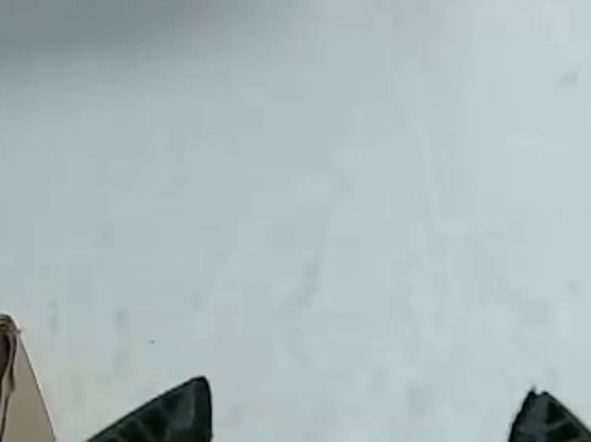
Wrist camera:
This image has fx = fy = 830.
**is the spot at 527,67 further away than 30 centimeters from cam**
yes

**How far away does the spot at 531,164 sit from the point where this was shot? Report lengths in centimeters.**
roughly 33.6 centimeters

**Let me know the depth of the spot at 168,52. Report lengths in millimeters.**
roughly 403 millimeters

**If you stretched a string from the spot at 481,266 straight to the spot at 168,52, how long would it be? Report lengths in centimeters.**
roughly 19.2 centimeters

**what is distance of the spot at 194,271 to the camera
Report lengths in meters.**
roughly 0.289 meters

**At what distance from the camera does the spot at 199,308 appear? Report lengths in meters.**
roughly 0.275 meters

